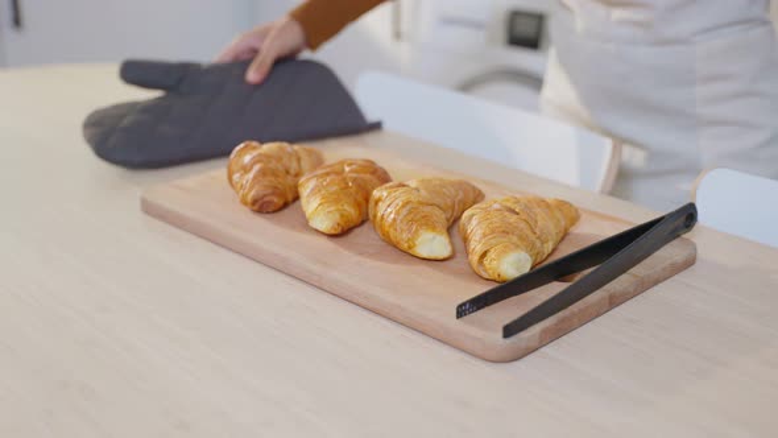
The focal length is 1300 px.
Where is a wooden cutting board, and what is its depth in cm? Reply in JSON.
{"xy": [394, 268], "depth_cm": 109.0}
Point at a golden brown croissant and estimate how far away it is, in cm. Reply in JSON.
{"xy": [513, 234], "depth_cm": 105.7}
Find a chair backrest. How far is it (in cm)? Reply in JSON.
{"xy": [491, 129], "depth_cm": 164.4}
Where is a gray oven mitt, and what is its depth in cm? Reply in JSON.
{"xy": [220, 112], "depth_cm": 147.1}
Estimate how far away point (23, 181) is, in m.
1.33
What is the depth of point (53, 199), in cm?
128.2
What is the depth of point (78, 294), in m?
1.07
